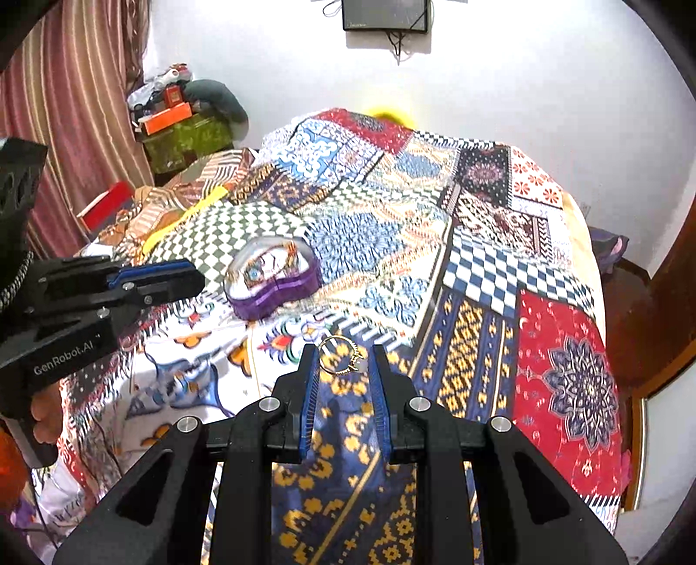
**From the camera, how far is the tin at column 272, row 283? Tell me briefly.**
About 9.9 in.

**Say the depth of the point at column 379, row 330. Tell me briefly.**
Roughly 8.1 in.

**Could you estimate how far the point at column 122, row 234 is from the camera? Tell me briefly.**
It's 26.3 in away.

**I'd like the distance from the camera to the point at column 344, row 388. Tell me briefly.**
It's about 6.7 in away.

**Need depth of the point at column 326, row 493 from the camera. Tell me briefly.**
Roughly 4.5 in.

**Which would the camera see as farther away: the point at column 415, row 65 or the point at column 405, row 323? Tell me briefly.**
The point at column 415, row 65 is further away.

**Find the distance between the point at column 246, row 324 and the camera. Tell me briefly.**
10.2 in or so.

